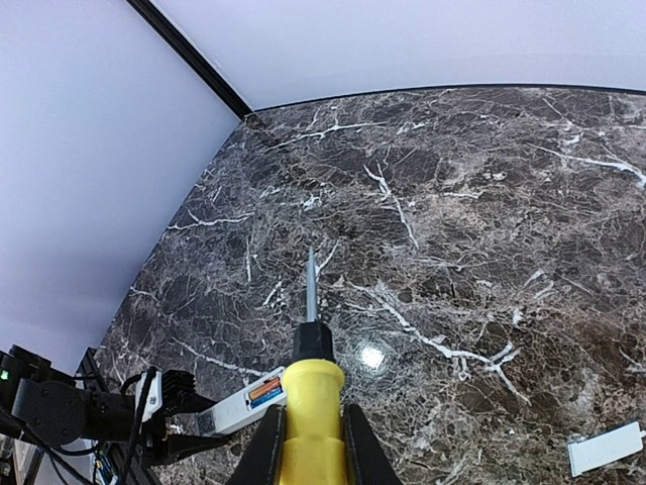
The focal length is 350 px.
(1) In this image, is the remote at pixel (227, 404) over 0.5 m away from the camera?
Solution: Nope
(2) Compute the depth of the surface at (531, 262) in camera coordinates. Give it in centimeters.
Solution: 28.0
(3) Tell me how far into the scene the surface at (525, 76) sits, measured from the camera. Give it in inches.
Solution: 15.7
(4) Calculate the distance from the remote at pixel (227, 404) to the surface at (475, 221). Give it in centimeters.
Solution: 34.1
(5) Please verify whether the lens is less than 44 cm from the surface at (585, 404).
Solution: Yep
